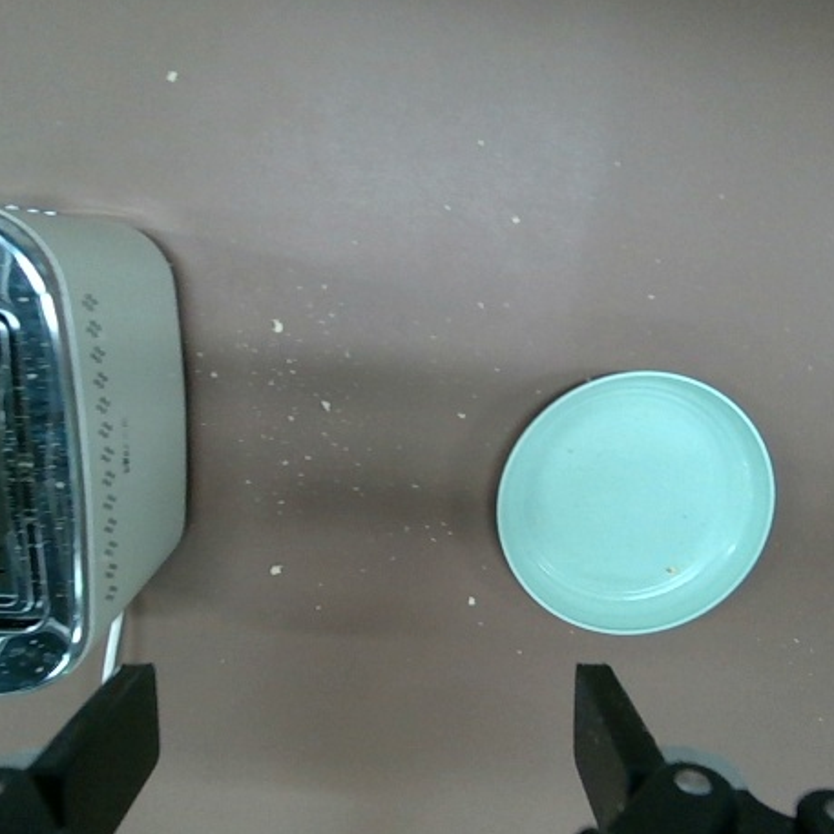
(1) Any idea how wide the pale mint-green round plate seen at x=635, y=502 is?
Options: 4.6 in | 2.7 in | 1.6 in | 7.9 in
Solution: 7.9 in
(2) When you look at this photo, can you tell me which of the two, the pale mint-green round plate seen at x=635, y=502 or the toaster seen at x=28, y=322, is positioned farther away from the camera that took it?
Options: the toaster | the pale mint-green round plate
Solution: the pale mint-green round plate
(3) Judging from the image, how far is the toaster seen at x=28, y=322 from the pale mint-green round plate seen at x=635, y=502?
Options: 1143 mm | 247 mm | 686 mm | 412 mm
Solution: 412 mm
